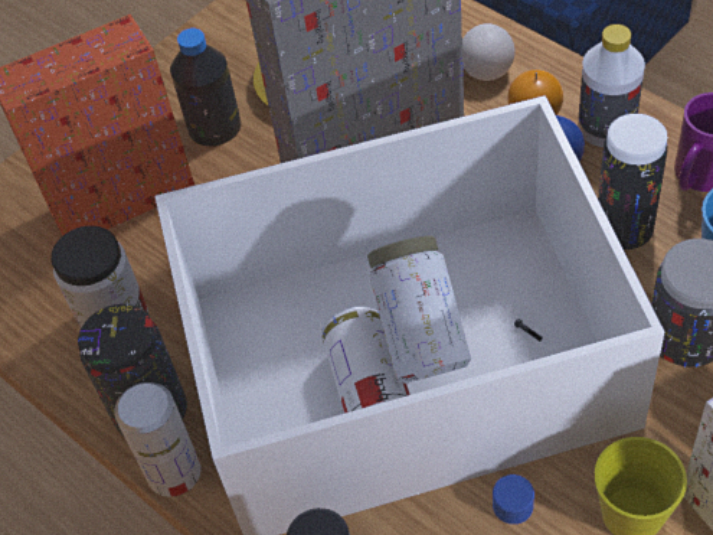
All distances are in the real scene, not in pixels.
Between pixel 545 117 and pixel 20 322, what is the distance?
23.60 inches

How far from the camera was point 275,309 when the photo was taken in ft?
4.27

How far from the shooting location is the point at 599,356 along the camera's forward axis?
1048 millimetres

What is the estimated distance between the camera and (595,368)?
1.06 m

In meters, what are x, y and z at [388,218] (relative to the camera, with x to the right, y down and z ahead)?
(0.034, -0.052, 1.296)

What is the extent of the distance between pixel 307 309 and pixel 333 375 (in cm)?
11.4

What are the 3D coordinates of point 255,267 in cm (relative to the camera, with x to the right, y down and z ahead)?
(-10.7, 0.0, 130.2)

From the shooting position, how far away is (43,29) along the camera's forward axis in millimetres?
2747

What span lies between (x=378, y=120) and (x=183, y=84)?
0.738ft

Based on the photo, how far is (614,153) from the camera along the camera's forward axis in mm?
1203

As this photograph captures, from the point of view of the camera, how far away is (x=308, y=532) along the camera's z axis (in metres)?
1.00

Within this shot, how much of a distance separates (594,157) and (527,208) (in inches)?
4.41

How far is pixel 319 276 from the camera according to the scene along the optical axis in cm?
132.3

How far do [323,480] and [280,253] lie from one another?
295 mm

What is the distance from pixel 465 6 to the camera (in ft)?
5.12

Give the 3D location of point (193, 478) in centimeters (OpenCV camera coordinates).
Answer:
(-15.7, 20.3, 117.6)

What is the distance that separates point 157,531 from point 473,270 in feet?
3.02

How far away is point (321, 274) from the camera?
4.343 ft
